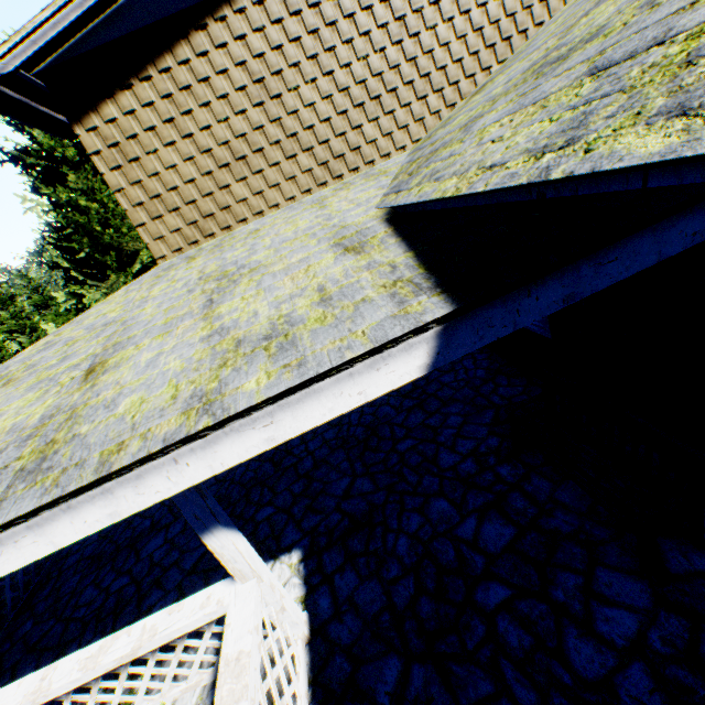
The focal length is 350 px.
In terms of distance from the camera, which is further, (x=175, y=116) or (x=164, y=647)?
(x=175, y=116)

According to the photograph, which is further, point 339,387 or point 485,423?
point 485,423

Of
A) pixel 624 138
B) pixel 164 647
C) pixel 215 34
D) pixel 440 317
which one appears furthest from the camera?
pixel 215 34

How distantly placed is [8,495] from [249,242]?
12.9ft

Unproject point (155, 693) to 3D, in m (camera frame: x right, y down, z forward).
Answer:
(-2.14, 3.71, 3.84)

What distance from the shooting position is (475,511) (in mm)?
4195

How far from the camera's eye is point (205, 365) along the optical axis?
2.57m

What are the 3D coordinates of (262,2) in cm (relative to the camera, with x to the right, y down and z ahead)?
(-137, -533, 537)

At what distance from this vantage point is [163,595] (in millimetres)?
4980

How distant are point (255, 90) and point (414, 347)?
230 inches

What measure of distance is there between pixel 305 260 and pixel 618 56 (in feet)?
8.79

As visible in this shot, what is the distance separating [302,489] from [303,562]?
131 centimetres

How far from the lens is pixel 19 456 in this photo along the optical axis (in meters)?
2.48

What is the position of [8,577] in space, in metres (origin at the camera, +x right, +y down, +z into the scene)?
(-5.78, 3.78, 5.91)

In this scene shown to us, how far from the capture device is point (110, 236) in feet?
50.8

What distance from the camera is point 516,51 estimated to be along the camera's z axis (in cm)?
624

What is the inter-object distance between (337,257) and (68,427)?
100 inches

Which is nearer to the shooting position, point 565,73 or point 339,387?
point 339,387

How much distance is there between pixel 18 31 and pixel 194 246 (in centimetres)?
321

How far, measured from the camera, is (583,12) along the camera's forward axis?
4.15 metres

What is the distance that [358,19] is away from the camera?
566cm

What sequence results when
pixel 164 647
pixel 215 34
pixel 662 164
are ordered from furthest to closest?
pixel 215 34
pixel 164 647
pixel 662 164

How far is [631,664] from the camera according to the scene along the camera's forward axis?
2.63 metres
